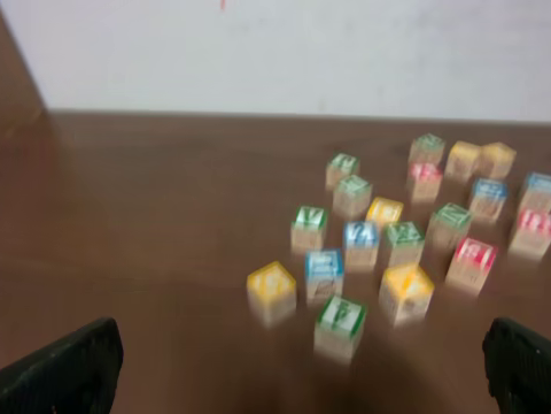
Quick one: depth of the point at (168, 156)?

20.7 inches.

Quick one: the point at (410, 44) nearer the lens than the point at (22, 368)? Yes or no?

No.

What is the depth value of the point at (451, 54)?

20.1 inches.

How much distance separates the camera from the point at (349, 359)?

10.8 inches.

What distance separates the point at (410, 44) from the point at (451, 54)?

2.4 inches.

If you measured straight from the point at (310, 91) to the point at (22, 368) with a ruler, what would you get?

22.1 inches.

Does the point at (310, 91) lie farther from the camera than the point at (262, 200)? Yes or no?

Yes.

How distant is the point at (168, 156) from the point at (262, 200)?

6.8 inches.

